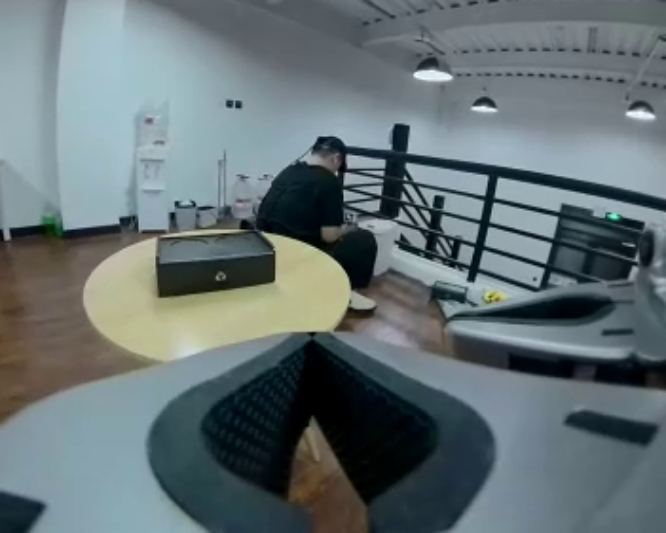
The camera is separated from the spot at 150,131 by 2.1 meters.
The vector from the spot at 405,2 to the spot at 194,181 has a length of 3.5 meters.
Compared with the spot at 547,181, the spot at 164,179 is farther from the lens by 0.8 meters.
